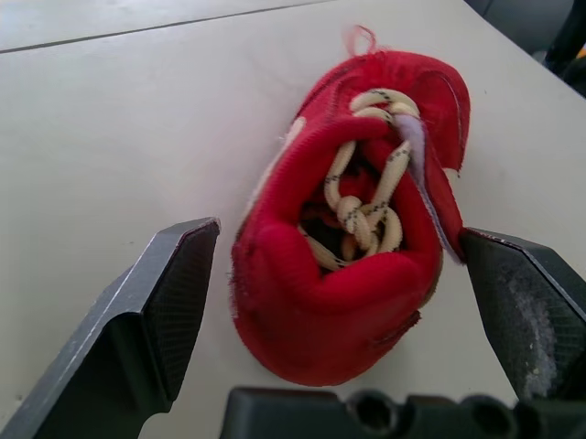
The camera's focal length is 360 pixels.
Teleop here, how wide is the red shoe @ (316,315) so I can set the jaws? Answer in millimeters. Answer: 54 millimeters
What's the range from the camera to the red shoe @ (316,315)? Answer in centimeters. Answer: 8 centimeters
